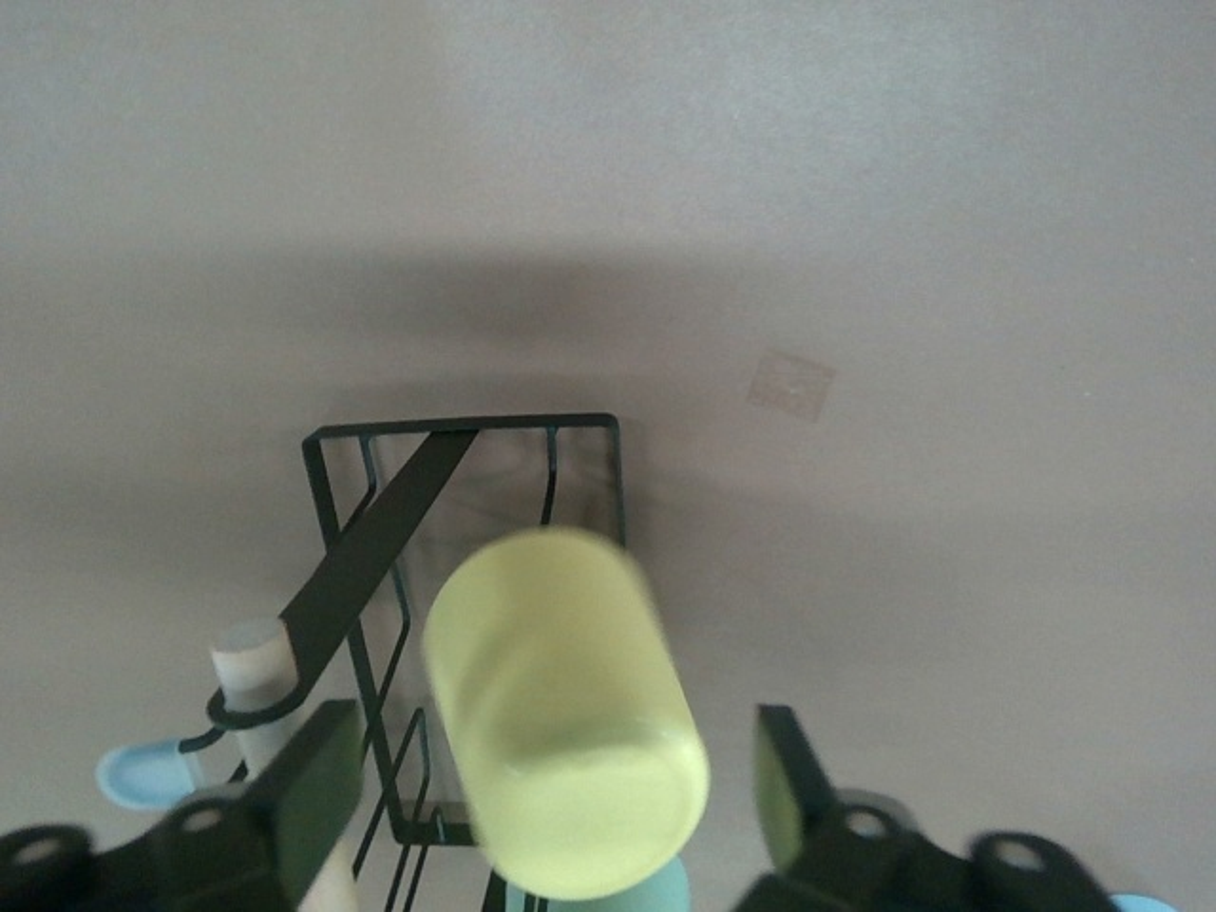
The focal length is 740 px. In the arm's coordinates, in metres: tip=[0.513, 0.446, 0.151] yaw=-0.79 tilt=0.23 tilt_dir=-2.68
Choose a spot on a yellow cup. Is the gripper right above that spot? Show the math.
Yellow cup: at (563, 707)
Spot straight below the gripper: (565, 717)
Error right in the picture ≈ -0.001 m
Error up in the picture ≈ -0.001 m
Picture right, in the arm's axes = (cos(yaw), sin(yaw)) = (cos(-0.79), sin(-0.79)) = (0.704, -0.710)
Picture up, in the arm's axes = (-sin(yaw), cos(yaw)) = (0.710, 0.704)
Move = error right × picture right + error up × picture up = -0.001 × (0.704, -0.710) + (-0.001) × (0.710, 0.704) = (-0.001, 0.000) m
New position = tip + move = (0.513, 0.446) + (-0.001, 0.000) = (0.512, 0.446) m
Length of the move = √((-0.001)² + 0.000²) = 0.001 m
Lined up (within 0.02 m)? 0.001 < 0.02, so yes
